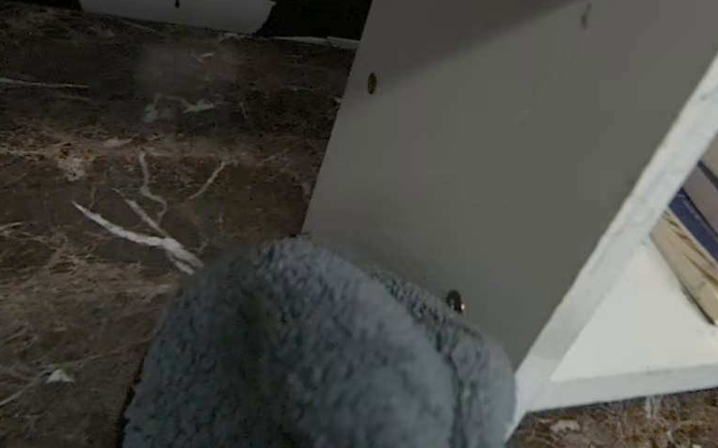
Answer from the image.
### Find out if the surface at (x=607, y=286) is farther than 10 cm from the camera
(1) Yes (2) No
(1) Yes

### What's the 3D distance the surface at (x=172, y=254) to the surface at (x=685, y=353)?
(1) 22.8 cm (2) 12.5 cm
(1) 22.8 cm

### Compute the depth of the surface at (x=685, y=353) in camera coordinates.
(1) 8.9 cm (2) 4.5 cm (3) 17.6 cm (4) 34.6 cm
(3) 17.6 cm

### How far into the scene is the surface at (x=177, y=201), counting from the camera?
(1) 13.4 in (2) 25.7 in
(1) 13.4 in

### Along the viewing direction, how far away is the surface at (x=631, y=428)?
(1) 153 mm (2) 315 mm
(2) 315 mm

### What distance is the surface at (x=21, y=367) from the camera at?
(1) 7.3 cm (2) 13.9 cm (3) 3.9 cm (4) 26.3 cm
(4) 26.3 cm

